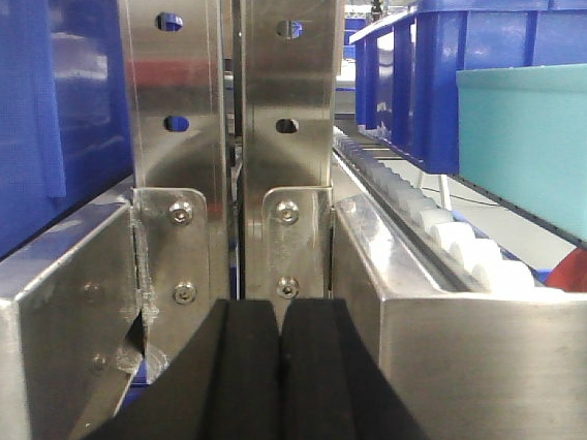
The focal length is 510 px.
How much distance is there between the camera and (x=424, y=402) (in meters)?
0.158

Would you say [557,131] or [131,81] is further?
[557,131]

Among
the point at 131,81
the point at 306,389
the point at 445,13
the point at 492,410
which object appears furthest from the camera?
the point at 445,13

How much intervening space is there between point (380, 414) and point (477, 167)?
0.461 metres

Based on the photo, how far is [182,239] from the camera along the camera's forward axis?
266mm

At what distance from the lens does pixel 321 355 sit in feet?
0.279

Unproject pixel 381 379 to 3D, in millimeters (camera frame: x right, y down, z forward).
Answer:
(14, 25, 82)

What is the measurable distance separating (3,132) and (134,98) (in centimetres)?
6.9

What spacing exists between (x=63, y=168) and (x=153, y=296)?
0.091 m

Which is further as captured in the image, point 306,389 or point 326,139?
point 326,139

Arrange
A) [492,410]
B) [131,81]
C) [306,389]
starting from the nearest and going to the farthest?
1. [306,389]
2. [492,410]
3. [131,81]

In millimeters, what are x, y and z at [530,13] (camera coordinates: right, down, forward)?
(219, -191, 474)

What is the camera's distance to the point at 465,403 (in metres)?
0.159

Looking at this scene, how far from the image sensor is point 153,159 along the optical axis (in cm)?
24.8

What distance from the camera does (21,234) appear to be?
27.0cm

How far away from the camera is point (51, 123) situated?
0.275m

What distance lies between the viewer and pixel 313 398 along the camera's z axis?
7.5 centimetres

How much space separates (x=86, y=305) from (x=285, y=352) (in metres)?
0.152

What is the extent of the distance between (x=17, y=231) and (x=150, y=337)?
3.54 inches

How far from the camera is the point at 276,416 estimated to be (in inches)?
2.95

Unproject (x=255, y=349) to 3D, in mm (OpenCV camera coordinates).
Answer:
(-7, 22, 89)

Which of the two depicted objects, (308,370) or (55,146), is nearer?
(308,370)

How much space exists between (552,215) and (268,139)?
22.5cm
